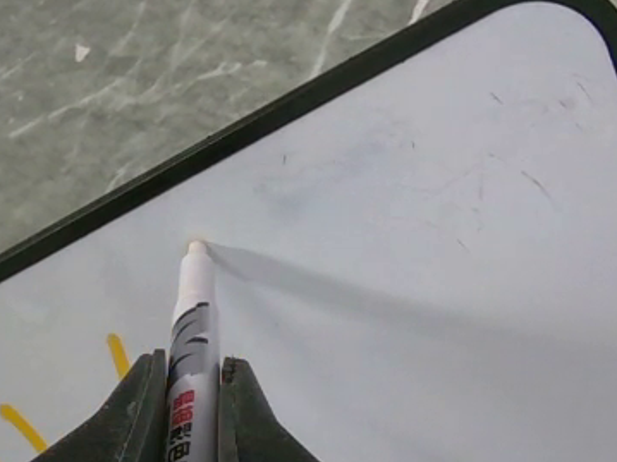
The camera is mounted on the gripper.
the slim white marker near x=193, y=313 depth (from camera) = 15 centimeters
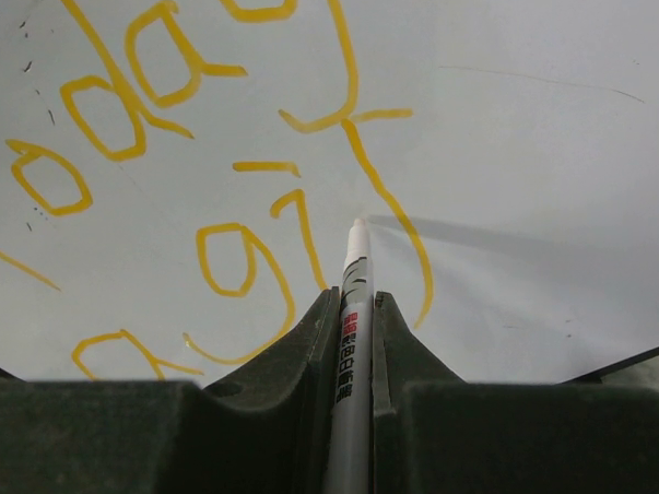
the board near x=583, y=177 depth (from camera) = 17 centimeters
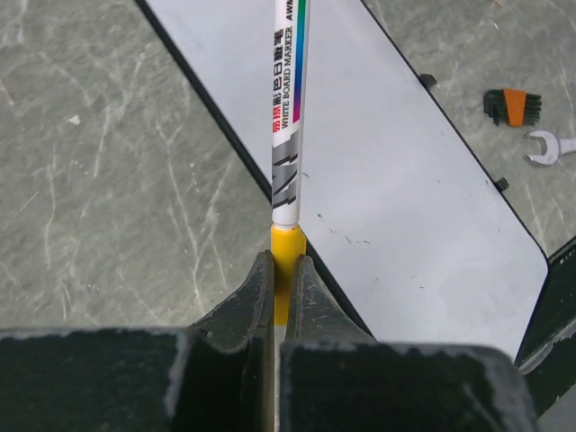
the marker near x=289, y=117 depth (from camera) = 12 centimeters
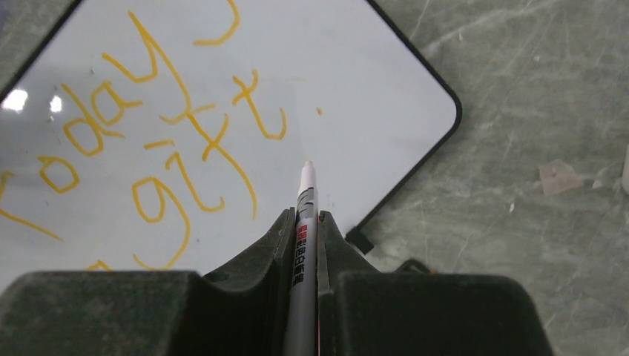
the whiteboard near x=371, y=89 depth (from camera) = 28 centimeters
